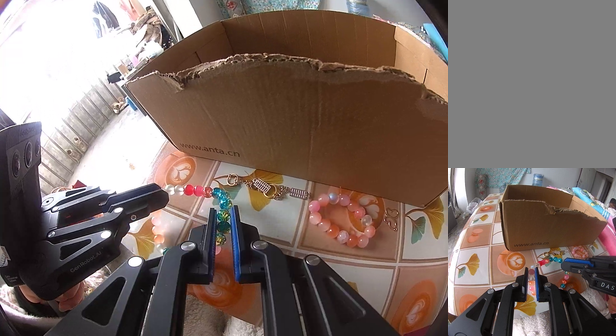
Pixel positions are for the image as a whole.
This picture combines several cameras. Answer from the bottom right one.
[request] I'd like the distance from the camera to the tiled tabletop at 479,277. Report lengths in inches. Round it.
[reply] 5 inches
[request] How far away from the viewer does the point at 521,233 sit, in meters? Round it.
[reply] 0.14 meters
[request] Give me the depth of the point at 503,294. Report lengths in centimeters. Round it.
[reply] 6 centimeters
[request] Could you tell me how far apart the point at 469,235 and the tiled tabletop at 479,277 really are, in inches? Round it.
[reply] 6 inches
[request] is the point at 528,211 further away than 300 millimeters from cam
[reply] no
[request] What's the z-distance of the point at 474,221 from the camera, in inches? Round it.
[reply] 9 inches
